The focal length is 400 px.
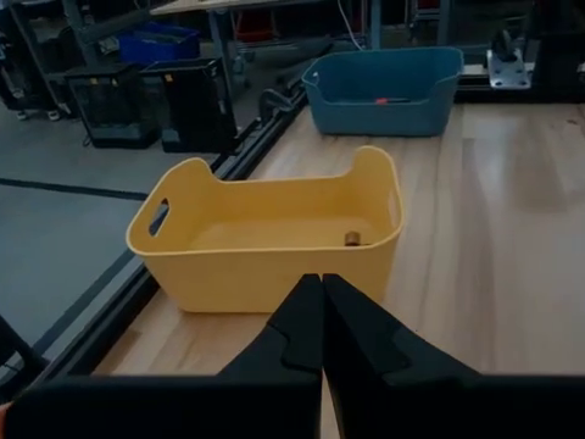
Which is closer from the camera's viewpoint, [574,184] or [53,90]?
[574,184]

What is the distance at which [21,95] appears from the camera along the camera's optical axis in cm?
343.6

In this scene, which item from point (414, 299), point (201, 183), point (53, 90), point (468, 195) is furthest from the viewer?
point (53, 90)

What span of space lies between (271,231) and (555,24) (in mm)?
458

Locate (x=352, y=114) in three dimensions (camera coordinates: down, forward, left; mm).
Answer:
(-139, 525, -79)

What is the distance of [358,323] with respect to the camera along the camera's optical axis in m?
0.07

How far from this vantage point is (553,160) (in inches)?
17.42

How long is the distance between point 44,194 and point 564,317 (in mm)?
2655

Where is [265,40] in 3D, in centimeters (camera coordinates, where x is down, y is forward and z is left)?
(-149.9, 331.1, 23.4)

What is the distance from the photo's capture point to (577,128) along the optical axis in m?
0.49

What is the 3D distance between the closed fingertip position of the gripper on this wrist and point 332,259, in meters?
0.15

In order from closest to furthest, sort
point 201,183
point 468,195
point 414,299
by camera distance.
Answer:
1. point 414,299
2. point 201,183
3. point 468,195

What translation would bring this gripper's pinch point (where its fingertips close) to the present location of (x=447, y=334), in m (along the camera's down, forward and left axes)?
(0.062, 0.172, -0.103)

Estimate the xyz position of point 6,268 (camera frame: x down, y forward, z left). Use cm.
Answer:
(22.8, 176.7, 132.2)

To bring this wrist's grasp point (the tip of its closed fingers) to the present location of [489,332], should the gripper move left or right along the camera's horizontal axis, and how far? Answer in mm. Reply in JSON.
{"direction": "right", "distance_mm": 131}

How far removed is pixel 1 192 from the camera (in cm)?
242.7

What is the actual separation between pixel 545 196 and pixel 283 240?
26.2cm

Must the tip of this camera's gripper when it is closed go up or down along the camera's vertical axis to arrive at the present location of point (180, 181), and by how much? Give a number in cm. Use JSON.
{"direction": "up", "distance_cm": 5.4}

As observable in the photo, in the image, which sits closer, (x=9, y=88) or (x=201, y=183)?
(x=201, y=183)

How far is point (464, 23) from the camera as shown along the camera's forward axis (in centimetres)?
270.6

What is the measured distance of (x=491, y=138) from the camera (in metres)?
0.50

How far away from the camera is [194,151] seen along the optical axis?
2.54m

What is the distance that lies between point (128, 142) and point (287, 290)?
275.1 cm

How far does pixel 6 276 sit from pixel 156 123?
1.41 meters

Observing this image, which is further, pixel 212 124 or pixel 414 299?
pixel 212 124

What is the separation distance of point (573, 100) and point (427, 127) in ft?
0.72

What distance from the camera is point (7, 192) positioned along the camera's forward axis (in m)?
2.42
